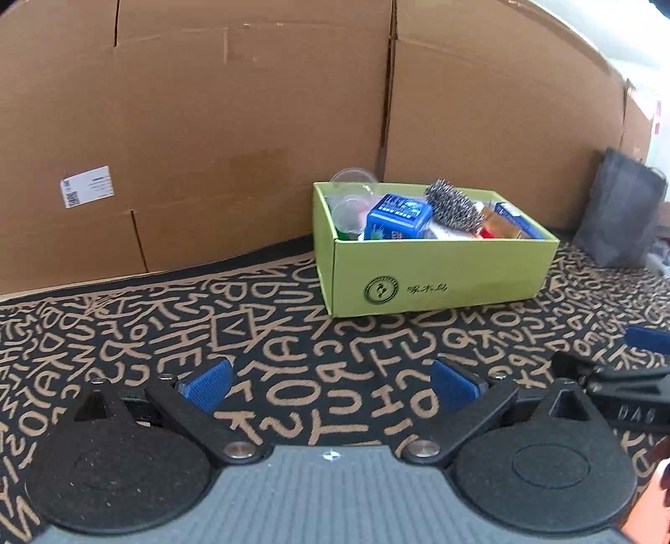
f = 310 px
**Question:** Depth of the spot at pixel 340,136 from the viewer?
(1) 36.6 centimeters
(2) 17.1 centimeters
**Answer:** 1

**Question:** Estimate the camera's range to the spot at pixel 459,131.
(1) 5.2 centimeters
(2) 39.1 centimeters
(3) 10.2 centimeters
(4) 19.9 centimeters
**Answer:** 2

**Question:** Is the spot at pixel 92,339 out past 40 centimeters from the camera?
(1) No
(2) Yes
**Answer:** 1

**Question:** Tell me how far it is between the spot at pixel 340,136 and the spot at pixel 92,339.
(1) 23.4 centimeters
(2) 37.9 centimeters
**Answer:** 2

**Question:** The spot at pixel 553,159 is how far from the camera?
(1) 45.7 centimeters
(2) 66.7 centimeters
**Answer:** 1

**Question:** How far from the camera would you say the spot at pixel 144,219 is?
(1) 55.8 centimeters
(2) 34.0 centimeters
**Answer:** 2

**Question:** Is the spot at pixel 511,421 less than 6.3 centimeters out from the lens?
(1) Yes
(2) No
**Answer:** 2

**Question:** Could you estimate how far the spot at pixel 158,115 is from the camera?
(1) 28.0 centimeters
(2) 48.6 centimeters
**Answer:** 1

